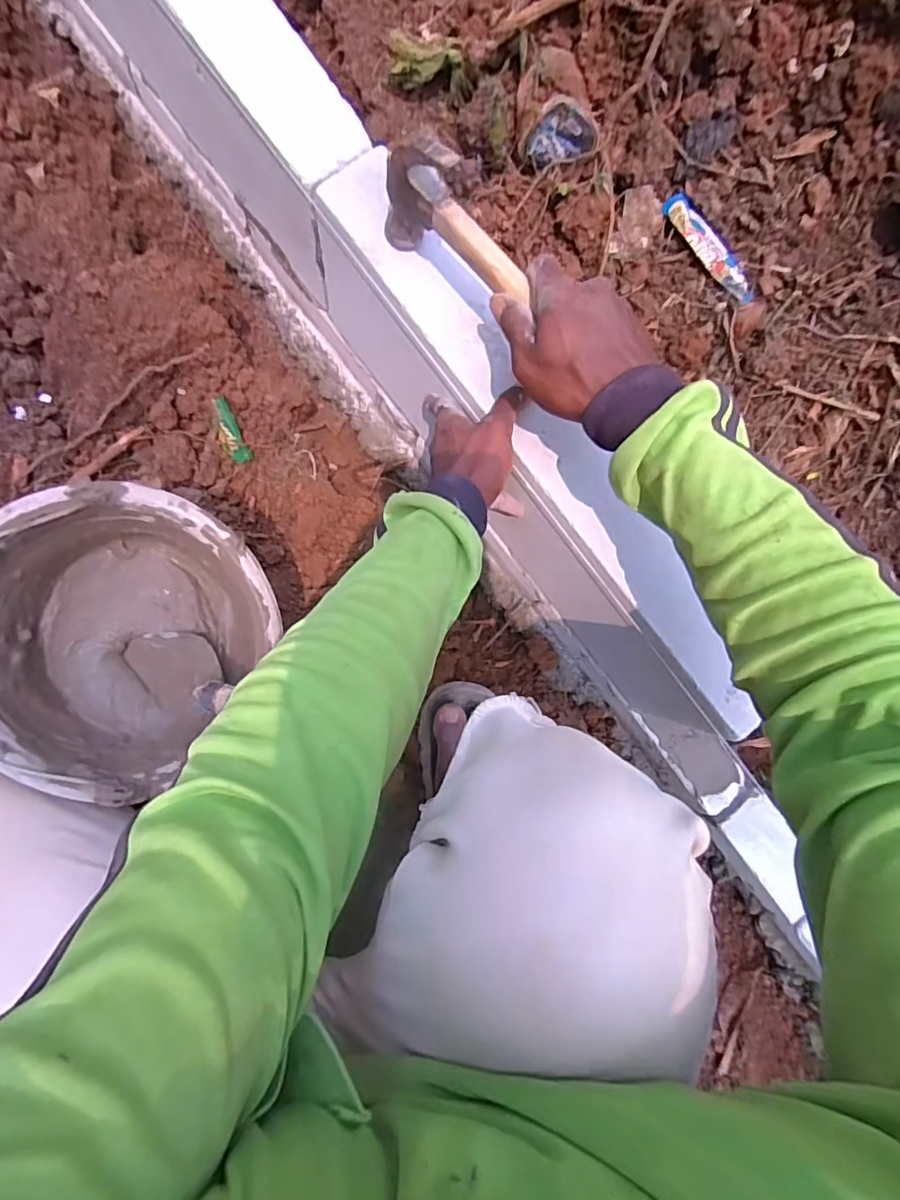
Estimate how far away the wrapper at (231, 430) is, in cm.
60.5
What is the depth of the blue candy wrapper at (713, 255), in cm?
57.0
